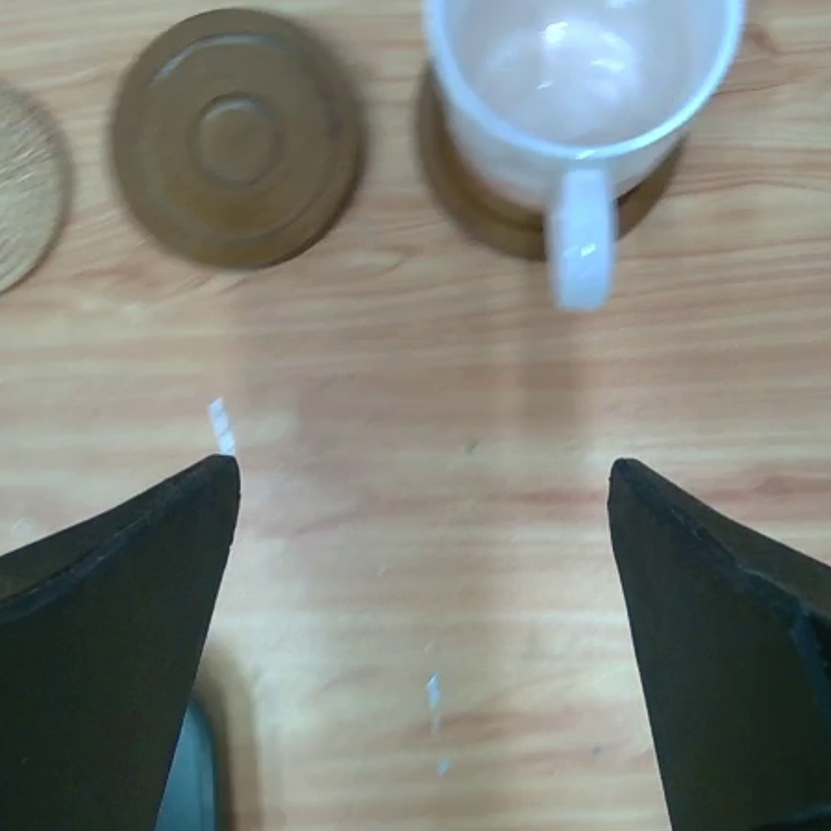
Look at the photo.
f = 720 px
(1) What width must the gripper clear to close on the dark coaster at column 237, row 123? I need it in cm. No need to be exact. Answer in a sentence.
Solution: A grasp on the dark coaster at column 237, row 123 requires a jaw opening of about 11 centimeters.
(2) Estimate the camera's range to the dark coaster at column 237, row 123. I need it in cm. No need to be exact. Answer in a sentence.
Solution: Measured from the camera, the dark coaster at column 237, row 123 is 30 centimeters away.
